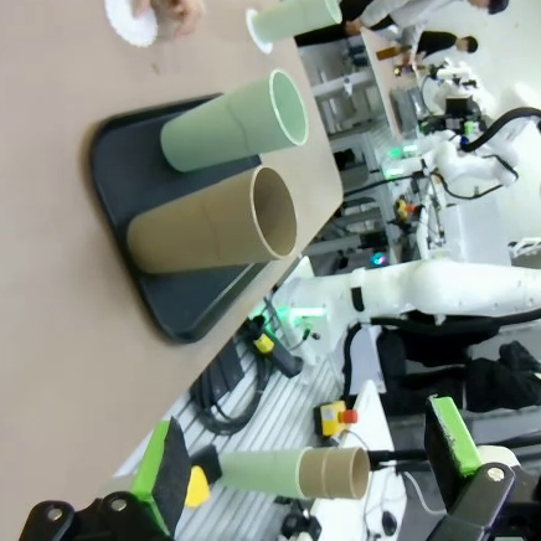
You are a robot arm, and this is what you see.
The length of the mint cup located at column 259, row 118 is about 17 cm.
For the tan cup located at column 334, row 473 versus the mint cup located at column 259, row 118, the deeper object is the tan cup.
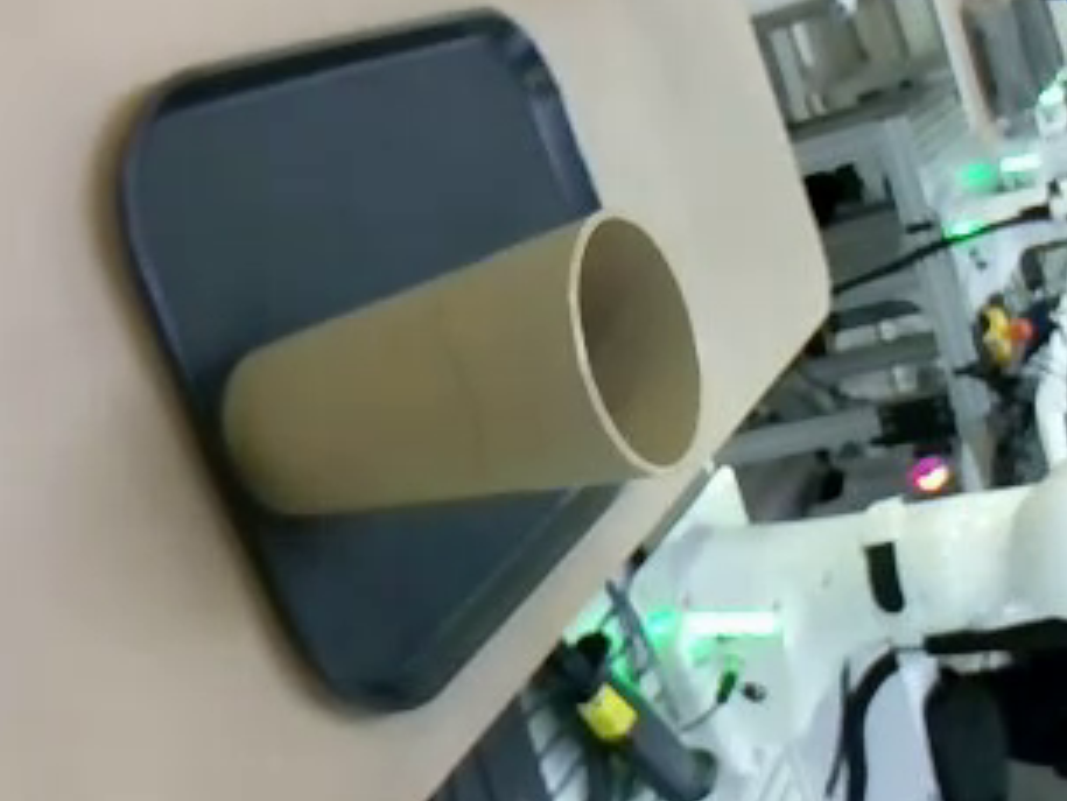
The length of the tan cup located at column 533, row 369 is about 16 cm.
